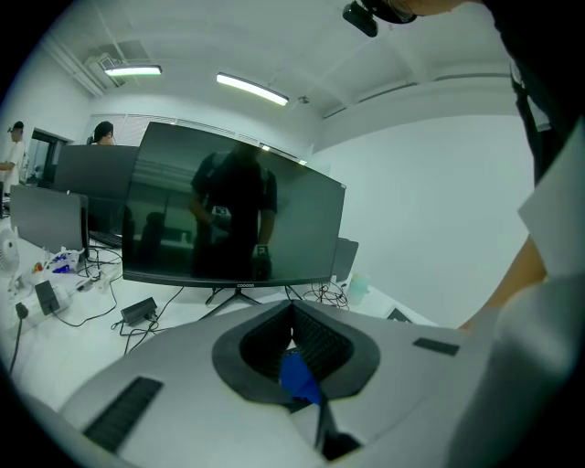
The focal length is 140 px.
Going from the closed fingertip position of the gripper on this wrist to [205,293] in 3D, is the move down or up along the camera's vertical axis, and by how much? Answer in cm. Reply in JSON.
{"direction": "down", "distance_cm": 15.2}

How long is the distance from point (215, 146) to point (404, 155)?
189.5 cm

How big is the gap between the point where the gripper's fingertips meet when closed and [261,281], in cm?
27.8

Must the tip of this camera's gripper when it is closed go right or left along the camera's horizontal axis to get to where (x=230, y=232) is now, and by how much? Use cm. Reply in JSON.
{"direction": "left", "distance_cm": 15.1}

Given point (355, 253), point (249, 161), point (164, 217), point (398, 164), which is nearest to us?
point (164, 217)

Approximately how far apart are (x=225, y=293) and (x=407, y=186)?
5.917 ft

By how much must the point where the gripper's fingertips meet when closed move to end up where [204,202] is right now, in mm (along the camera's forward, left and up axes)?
(159, 200, 120)

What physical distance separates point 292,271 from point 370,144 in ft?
7.150

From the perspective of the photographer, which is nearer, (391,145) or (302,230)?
(302,230)

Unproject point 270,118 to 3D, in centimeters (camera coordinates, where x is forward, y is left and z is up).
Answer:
(239.9, 46.5, 242.6)

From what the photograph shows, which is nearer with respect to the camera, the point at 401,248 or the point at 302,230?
the point at 302,230

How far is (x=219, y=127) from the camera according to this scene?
2.075 metres

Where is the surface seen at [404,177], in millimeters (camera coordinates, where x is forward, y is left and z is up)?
(1215, -1244, 611)

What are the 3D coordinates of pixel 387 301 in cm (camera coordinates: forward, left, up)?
(62.1, -52.1, -37.6)

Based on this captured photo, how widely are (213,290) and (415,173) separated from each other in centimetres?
190.5

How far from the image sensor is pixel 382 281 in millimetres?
1278

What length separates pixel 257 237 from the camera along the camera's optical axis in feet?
1.115

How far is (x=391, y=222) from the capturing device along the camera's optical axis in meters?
1.308

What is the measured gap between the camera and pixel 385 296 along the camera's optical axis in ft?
2.215

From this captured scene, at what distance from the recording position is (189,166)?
9.51 inches

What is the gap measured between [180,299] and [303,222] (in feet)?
1.469

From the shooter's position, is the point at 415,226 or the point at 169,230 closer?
the point at 169,230

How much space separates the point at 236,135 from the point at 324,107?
214.9cm

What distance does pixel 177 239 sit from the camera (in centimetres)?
24.8

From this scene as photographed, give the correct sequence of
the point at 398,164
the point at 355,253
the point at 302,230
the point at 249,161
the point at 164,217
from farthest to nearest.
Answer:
1. the point at 398,164
2. the point at 355,253
3. the point at 302,230
4. the point at 249,161
5. the point at 164,217

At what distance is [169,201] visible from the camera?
0.231 meters

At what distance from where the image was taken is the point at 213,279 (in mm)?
296
